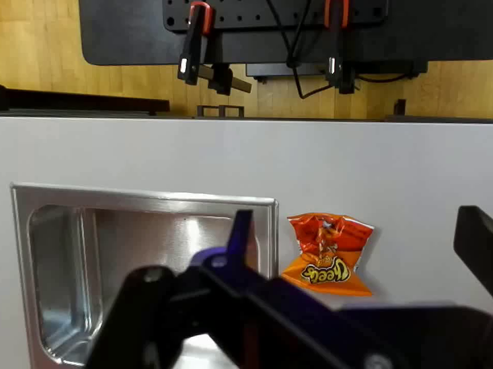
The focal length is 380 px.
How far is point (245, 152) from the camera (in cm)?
54.3
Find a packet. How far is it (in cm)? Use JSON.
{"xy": [332, 234], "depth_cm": 50.9}
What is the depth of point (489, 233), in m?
0.133
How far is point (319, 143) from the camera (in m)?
0.515
